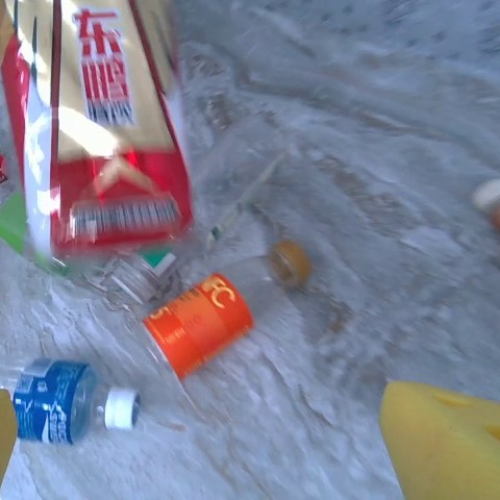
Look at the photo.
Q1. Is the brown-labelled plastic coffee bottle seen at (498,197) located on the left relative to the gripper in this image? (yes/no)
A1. No

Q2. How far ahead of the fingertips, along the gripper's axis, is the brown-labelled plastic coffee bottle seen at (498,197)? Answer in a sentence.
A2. Looking down the gripper's axis, the fingertips are behind the brown-labelled plastic coffee bottle seen at (498,197) by 284 millimetres.

